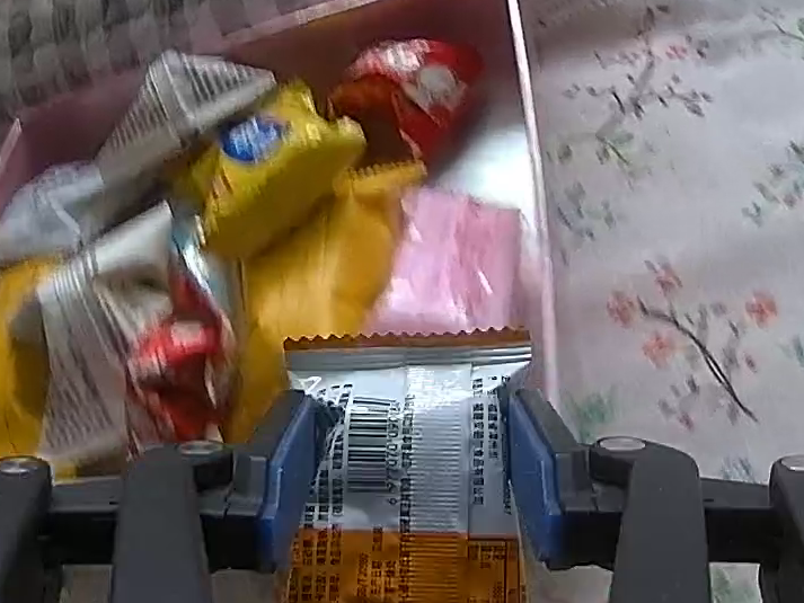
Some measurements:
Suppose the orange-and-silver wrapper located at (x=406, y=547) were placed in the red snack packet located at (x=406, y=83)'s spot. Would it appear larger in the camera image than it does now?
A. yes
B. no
B. no
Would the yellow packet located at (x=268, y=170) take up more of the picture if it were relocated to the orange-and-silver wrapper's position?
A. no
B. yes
B. yes
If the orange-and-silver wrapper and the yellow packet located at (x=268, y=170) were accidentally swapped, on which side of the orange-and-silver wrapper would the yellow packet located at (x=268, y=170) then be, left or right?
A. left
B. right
B. right
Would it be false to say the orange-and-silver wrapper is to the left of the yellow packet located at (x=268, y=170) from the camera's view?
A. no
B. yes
B. yes
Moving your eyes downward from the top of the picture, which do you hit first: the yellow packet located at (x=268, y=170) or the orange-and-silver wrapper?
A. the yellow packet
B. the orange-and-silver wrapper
A. the yellow packet
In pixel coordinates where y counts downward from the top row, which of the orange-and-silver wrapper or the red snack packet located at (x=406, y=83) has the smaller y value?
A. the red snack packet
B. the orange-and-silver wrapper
A. the red snack packet
